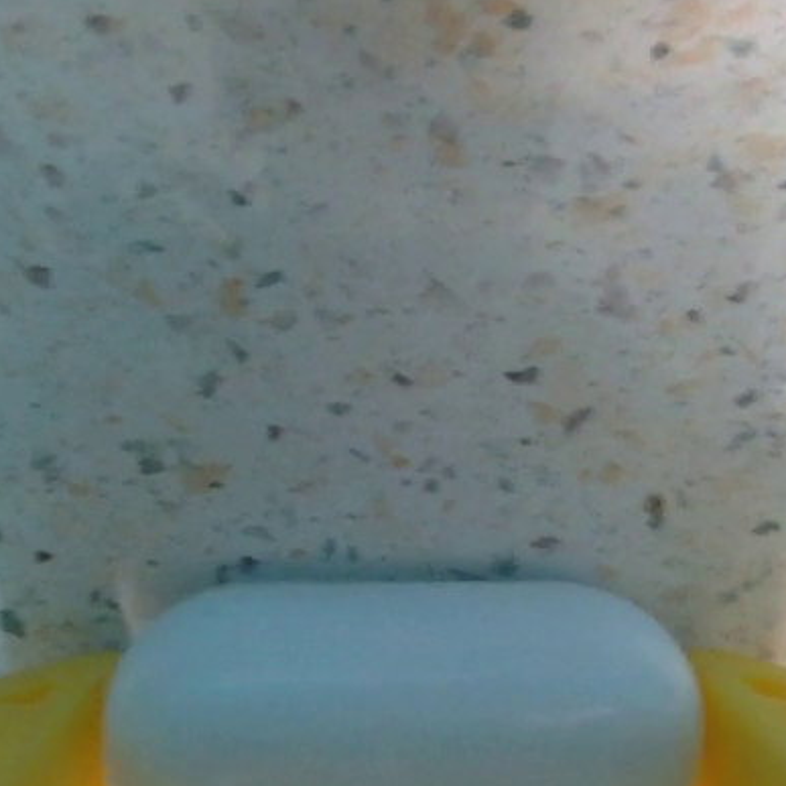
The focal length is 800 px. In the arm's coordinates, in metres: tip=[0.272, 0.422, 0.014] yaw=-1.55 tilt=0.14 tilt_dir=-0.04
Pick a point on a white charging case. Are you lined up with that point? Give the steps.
White charging case: pixel (403, 701)
Spot straight below the gripper: (396, 689)
Error right in the image ≈ 0.000 m
Error up in the image ≈ 0.013 m
Image right, in the arm's axes = (cos(yaw), sin(yaw)) = (cos(-1.55), sin(-1.55)) = (0.021, -1.000)
Image up, in the arm's axes = (-sin(yaw), cos(yaw)) = (1.000, 0.021)
Move = error right × image right + error up × image up = 0.000 × (0.021, -1.000) + 0.013 × (1.000, 0.021) = (0.013, 0.000) m
Goal = tip + move = (0.272, 0.422) + (0.013, 0.000) = (0.285, 0.422) m
Length of the move = √(0.013² + 0.000²) = 0.013 m
Lined up (within 0.02 m)? 0.013 < 0.02, so yes
